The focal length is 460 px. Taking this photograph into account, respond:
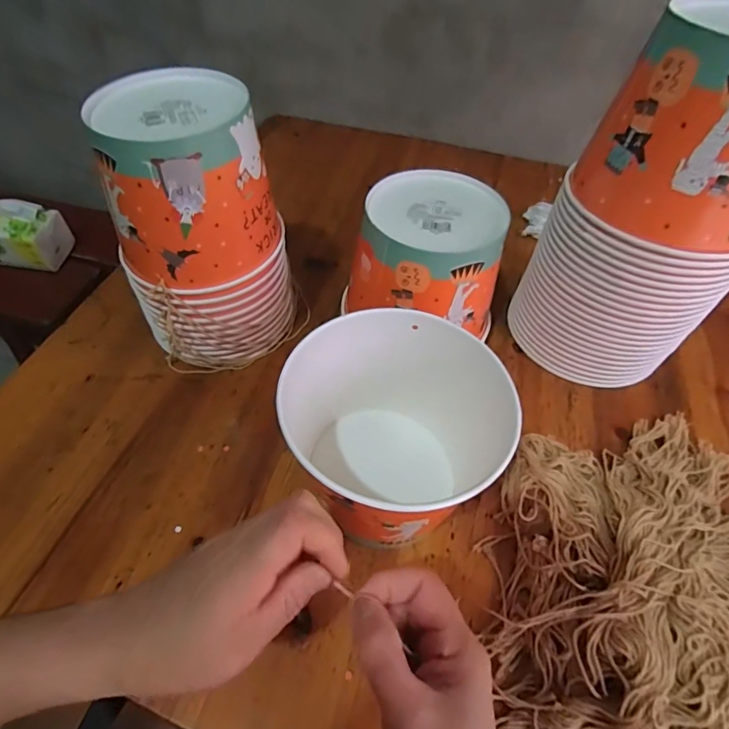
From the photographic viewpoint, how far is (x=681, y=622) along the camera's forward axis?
0.34 m

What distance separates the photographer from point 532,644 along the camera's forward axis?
0.35 m

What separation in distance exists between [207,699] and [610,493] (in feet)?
1.15

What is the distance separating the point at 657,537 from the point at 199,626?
347mm

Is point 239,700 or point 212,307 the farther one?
point 212,307

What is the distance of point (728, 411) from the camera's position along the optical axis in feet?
1.64

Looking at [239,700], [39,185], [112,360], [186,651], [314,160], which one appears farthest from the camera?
[39,185]

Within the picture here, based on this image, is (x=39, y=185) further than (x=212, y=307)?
Yes

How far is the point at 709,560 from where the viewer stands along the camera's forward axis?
379mm

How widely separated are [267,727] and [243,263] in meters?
0.35

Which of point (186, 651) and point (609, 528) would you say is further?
point (609, 528)

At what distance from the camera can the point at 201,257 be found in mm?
382

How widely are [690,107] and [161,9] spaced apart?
34.78 inches

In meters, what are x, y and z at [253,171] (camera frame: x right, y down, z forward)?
(-0.095, -0.165, 0.373)

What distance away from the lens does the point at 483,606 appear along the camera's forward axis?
369mm

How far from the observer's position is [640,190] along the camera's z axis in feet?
1.19

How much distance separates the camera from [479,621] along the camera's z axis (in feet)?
1.19

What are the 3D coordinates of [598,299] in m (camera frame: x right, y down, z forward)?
(0.212, -0.061, 0.437)

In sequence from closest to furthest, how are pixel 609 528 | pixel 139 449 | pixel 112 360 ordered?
1. pixel 609 528
2. pixel 139 449
3. pixel 112 360

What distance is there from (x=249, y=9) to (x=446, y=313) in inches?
27.96

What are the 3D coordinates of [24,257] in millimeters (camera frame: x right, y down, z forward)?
(-648, -205, 807)

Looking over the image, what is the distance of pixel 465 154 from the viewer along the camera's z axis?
79.1 centimetres

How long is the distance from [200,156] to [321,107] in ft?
1.97
